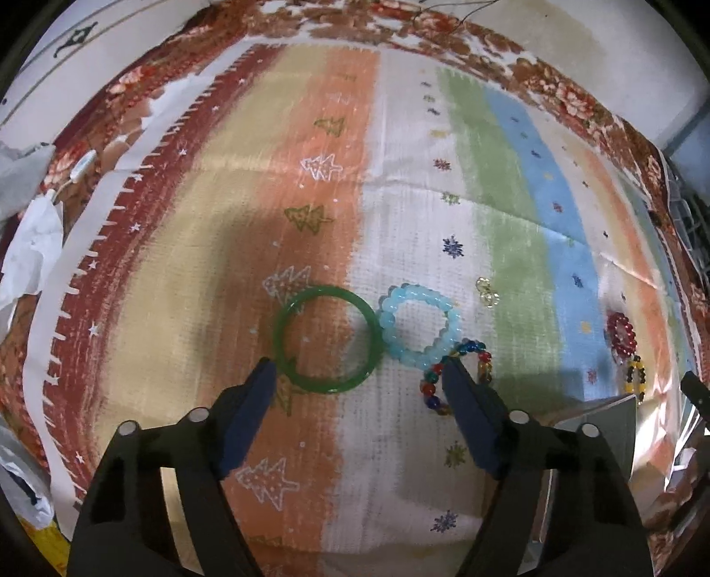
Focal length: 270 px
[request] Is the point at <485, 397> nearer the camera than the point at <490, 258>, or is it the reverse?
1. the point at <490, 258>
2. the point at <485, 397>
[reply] 2
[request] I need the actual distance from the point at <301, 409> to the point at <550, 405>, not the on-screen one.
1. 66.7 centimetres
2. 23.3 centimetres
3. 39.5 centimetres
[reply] 2
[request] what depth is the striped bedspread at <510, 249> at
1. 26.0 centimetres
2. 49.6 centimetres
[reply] 1
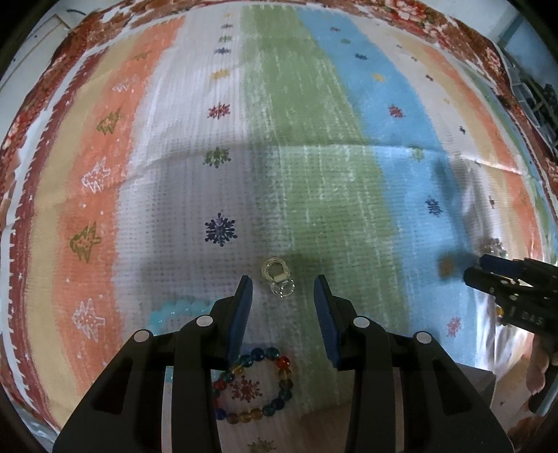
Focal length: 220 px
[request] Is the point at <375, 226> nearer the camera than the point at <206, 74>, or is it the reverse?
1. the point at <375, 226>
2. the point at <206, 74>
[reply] 1
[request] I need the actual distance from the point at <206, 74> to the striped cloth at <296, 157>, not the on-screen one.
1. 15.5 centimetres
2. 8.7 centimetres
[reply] 1
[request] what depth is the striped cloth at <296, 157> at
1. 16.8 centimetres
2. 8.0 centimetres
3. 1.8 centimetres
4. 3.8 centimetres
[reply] 1
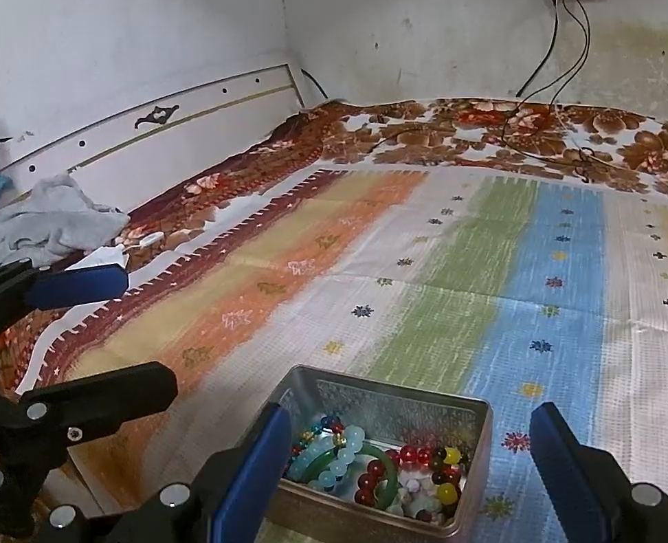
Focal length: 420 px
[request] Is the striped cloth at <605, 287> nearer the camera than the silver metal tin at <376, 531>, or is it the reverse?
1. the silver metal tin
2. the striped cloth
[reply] 1
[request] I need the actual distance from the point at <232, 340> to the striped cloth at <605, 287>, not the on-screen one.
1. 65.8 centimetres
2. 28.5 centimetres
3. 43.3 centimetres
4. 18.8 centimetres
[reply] 3
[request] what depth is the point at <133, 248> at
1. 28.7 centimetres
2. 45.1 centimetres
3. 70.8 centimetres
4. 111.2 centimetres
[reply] 3
